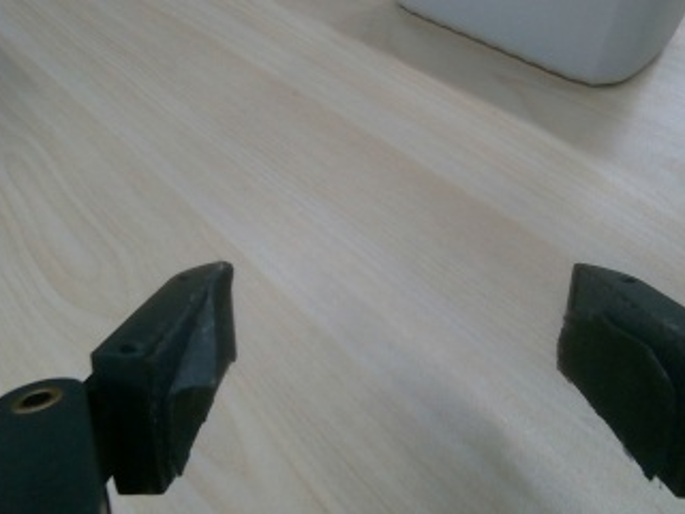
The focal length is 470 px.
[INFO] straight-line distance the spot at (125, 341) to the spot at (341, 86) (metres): 0.196
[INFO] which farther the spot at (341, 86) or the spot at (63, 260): spot at (341, 86)
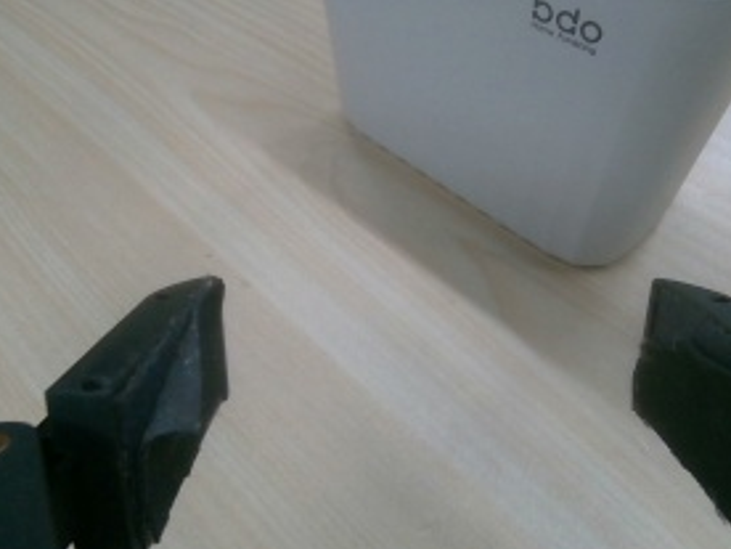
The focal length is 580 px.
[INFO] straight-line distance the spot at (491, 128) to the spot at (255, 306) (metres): 0.106
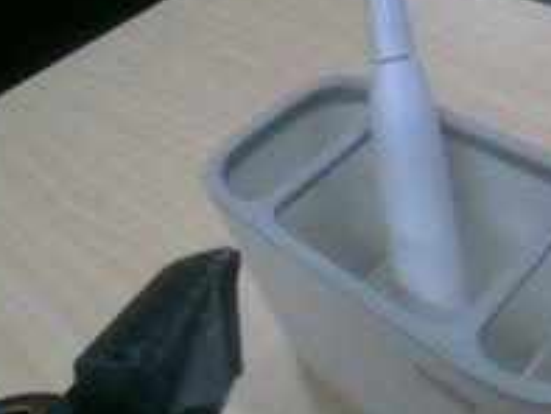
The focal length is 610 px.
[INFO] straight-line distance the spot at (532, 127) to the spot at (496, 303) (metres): 0.235
